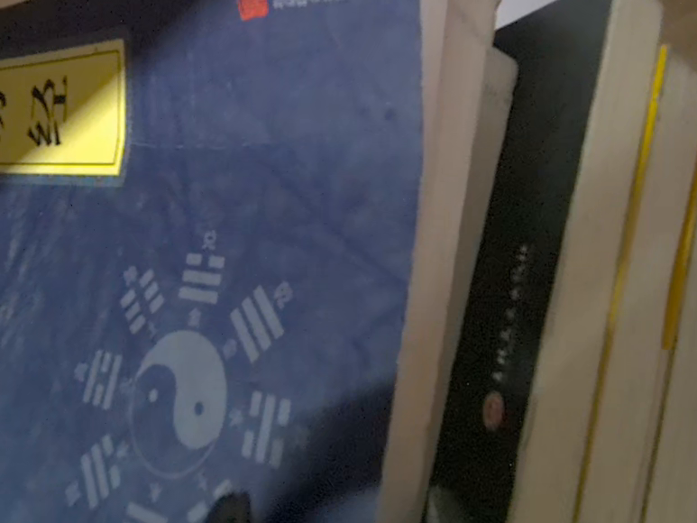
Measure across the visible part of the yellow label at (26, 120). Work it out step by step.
True size ≈ 2.7 cm
Edge pixels: (26, 56), (26, 174)
Size in pixels = 174 - 56 = 118 px
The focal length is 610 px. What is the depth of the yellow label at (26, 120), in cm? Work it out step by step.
Depth = focal length × true size / size in pixels = 610 × 2.7 / 118 = 14.0 cm
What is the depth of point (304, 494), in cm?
8.1
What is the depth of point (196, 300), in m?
0.10
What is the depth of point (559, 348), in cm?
10.2
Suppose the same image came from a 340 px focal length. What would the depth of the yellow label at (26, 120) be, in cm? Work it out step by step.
Depth = focal length × true size / size in pixels = 340 × 2.7 / 118 = 7.8 cm
